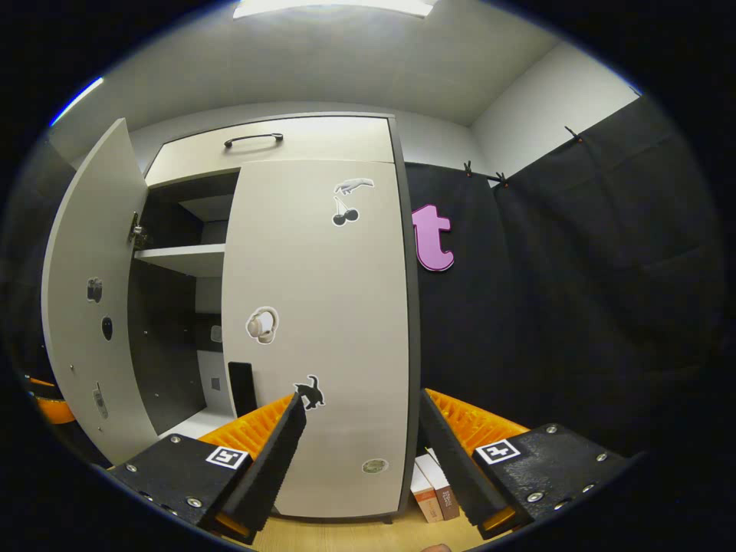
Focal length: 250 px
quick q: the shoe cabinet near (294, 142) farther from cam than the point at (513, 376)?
no

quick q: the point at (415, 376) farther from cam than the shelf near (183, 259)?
no

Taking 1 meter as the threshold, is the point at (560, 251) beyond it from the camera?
no

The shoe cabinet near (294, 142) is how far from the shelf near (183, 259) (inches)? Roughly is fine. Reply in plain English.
The Euclidean distance from the shelf near (183, 259) to the shoe cabinet near (294, 142) measures 13 inches.

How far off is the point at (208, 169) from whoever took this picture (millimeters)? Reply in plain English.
The point at (208, 169) has a depth from the camera of 341 millimeters.

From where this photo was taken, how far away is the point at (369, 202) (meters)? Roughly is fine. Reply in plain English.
From the lens, the point at (369, 202) is about 0.35 meters away.

